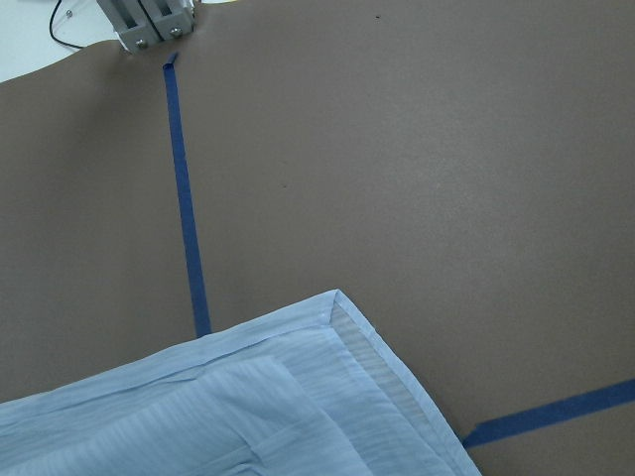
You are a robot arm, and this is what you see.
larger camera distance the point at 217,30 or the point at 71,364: The point at 217,30
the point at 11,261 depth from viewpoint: 34.6 cm
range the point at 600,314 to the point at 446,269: 8.6 cm
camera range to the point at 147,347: 29.5 cm
